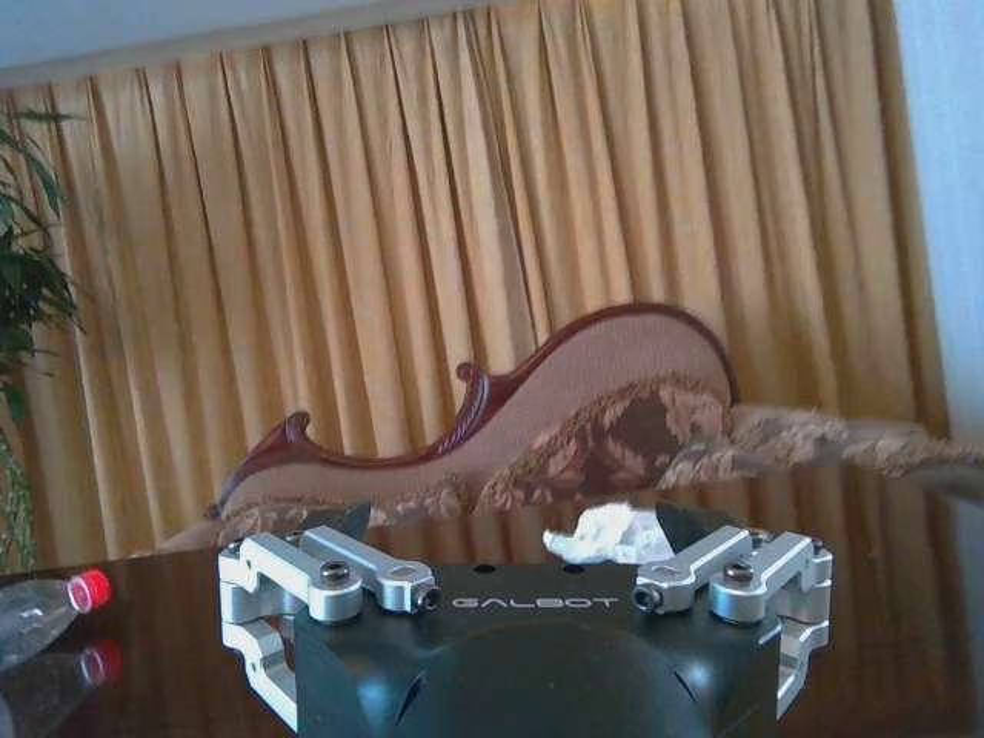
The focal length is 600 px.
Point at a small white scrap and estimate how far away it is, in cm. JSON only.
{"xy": [620, 534], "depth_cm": 49.4}
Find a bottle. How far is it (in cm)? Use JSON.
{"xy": [39, 608], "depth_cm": 47.1}
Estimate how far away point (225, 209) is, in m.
2.440
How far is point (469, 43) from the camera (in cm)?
235.6
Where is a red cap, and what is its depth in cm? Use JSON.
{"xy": [89, 591], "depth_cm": 49.9}
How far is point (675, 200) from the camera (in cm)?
239.2
